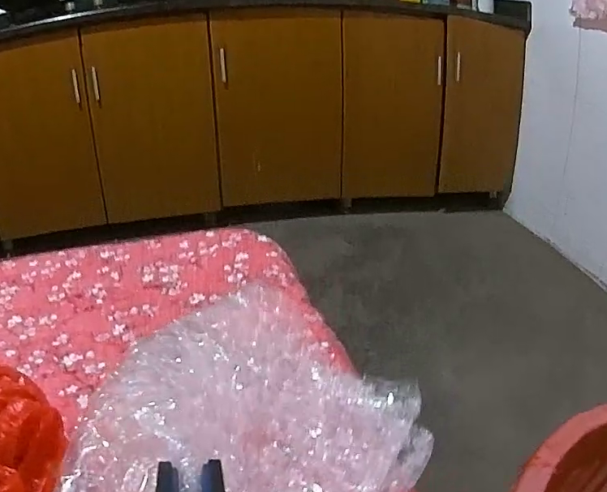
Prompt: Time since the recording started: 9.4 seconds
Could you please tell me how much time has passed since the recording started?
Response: 9.4 seconds have passed since the recording started.

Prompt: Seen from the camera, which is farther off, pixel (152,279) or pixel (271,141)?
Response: pixel (271,141)

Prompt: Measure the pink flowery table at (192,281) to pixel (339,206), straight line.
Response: roughly 148.7 cm

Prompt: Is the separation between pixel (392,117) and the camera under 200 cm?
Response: yes

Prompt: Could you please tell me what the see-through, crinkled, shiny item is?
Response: A clear plastic sheet

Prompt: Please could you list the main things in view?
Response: Cabinets, pink floral surface, clear plastic, red plastic, reddish rounded object, floor, wall

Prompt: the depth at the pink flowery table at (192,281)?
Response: roughly 34.9 cm

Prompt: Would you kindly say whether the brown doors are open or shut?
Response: The brown doors are shut.

